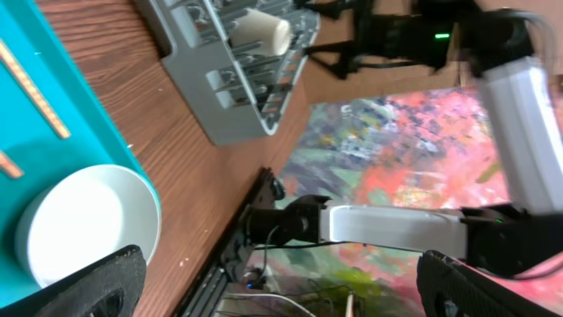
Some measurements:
Q1. If I'm the end effector, what's the offset to the chopstick seen at 41,105 from my fingertips?
A1. Left 21.5 cm, then up 0.5 cm, then forward 17.8 cm.

Q2. Where is the bowl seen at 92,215 left-right relative to the gripper fingers, and how far?
A2. Left 19.0 cm.

Q3. does the tool need to go right to center on the teal serving tray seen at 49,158
Write 1 for yes and 0 for no.
A3. 0

Q4. Advance the TCP 20 cm along its approach direction: would it remain short of the bowl? Write 1 for yes and 0 for no.
A4. 0

Q5. Going 9.2 cm along the direction the fingers point: short of the teal serving tray still? Write 1 for yes and 0 for no.
A5. 1

